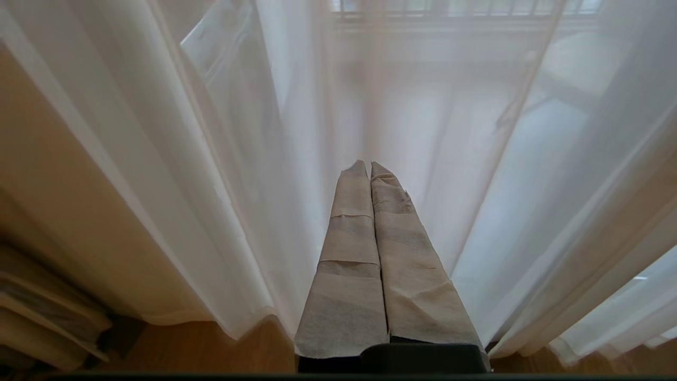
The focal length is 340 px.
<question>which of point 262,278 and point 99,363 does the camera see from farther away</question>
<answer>Point 99,363.</answer>
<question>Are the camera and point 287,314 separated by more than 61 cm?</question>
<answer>Yes.</answer>
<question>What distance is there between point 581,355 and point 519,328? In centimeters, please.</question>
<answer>About 34.9 cm.</answer>
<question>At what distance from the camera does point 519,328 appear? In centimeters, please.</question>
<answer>About 87.0 cm.</answer>
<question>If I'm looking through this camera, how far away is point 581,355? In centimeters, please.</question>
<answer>About 103.1 cm.</answer>
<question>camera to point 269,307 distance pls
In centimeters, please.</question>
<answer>About 110.0 cm.</answer>
